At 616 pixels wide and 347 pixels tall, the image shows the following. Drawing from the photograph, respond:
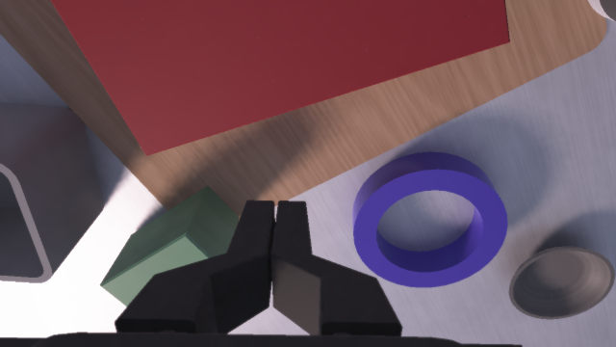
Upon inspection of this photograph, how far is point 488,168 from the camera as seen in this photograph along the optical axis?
1.026ft

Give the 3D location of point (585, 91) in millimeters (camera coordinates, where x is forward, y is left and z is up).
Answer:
(279, -178, 53)

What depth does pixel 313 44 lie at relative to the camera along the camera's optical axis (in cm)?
21.9

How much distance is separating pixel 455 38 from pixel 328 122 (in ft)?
0.359

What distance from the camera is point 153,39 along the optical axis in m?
0.222

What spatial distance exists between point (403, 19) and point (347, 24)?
2.7 centimetres

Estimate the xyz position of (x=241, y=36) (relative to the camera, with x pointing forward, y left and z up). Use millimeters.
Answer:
(219, 34, 69)

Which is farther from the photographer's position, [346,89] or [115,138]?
[115,138]

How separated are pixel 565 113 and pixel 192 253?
10.40 inches

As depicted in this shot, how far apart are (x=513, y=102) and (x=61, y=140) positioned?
29.8 cm

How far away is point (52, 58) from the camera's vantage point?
28.8 centimetres

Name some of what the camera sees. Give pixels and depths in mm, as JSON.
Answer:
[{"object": "bowl", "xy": [561, 282], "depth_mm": 360}, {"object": "block", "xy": [171, 243], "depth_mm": 288}]

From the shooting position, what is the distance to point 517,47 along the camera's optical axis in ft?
0.875

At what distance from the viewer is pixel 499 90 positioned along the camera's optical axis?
28.1 centimetres

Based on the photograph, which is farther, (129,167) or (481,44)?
(129,167)

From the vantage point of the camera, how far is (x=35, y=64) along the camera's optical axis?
29.1 centimetres

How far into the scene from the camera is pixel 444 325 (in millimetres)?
401

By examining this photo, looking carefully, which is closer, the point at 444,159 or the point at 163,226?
the point at 444,159
